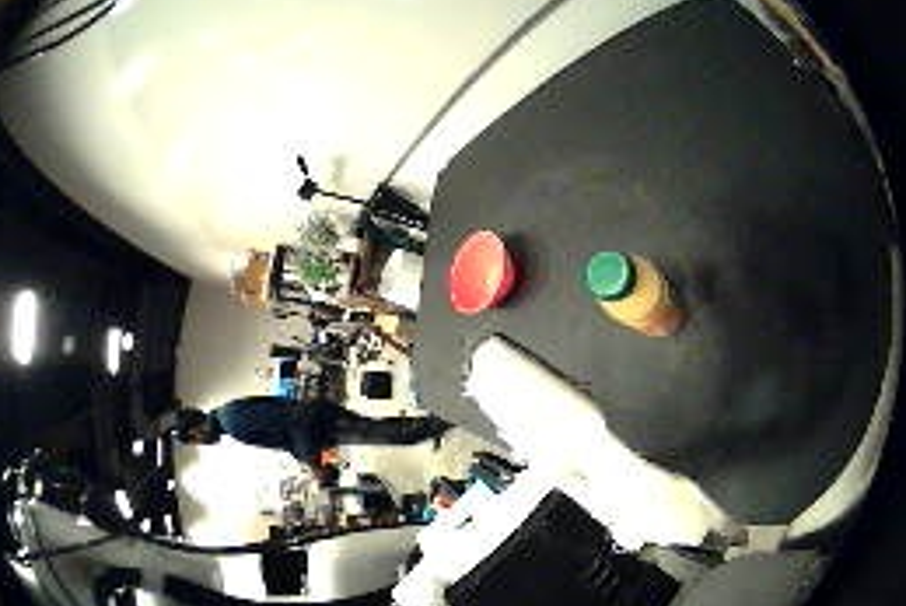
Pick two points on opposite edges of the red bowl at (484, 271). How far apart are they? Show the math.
True size ≈ 17.8 cm
Edges: (482, 232), (482, 310)
Size in the image = 310 - 232 = 78 px
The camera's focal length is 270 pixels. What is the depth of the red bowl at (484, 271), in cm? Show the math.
Distance = focal length * true size / size in the image = 270 * 17.8 / 78 = 61.6 cm
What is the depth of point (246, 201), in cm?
153.9
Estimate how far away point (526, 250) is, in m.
0.554
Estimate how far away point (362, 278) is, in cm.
168.5
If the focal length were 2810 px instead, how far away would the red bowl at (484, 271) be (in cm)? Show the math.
Distance = focal length * true size / size in the image = 2810 * 17.8 / 78 = 641.3 cm
